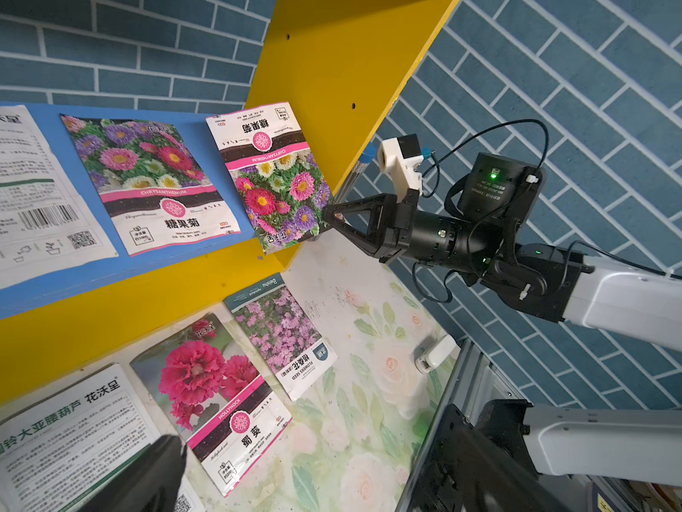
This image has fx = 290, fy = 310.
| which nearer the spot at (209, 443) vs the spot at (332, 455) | spot at (209, 443) |
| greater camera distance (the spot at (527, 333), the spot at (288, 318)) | spot at (527, 333) |
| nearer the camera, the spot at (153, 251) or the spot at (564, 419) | spot at (153, 251) |
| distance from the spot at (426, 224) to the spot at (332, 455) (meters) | 0.302 |
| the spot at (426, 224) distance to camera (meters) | 0.334 |
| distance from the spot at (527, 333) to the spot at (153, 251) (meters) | 0.717 |
